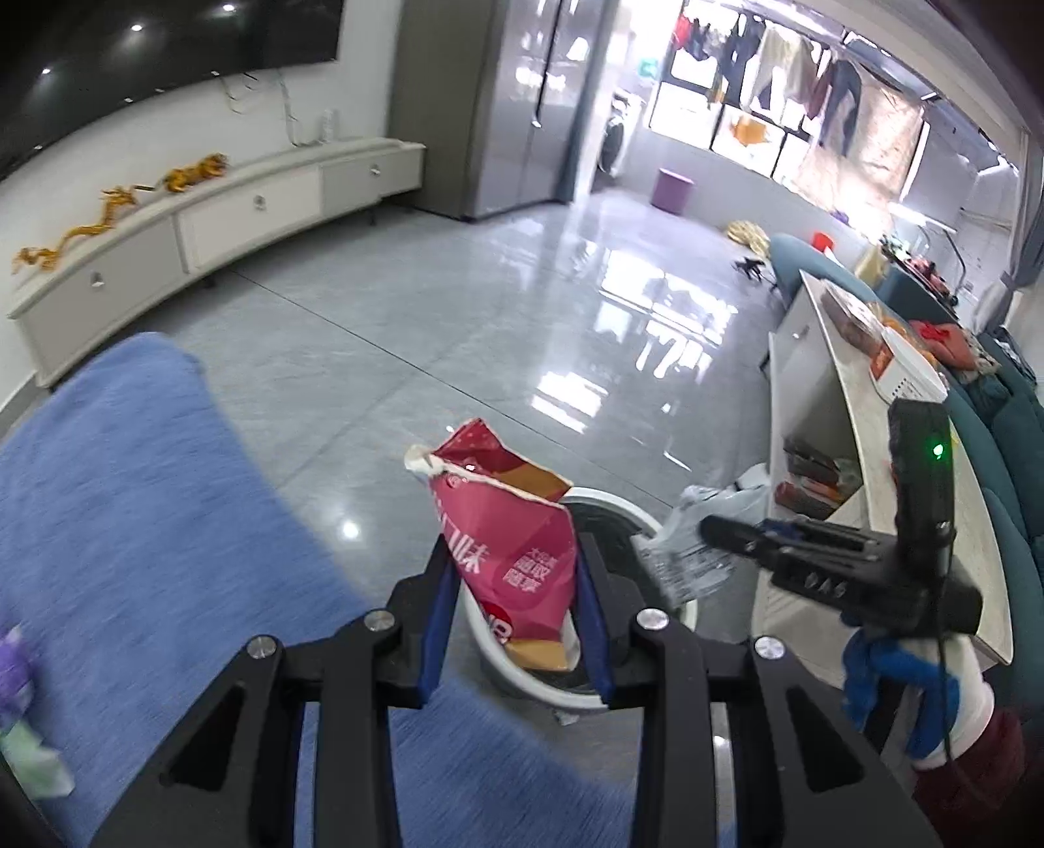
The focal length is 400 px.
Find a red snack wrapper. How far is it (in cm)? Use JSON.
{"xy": [513, 540], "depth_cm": 10.6}
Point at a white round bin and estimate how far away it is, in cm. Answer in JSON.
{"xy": [513, 678], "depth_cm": 31.2}
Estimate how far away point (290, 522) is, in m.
0.17
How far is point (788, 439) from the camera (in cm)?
79.4
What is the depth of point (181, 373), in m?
0.21
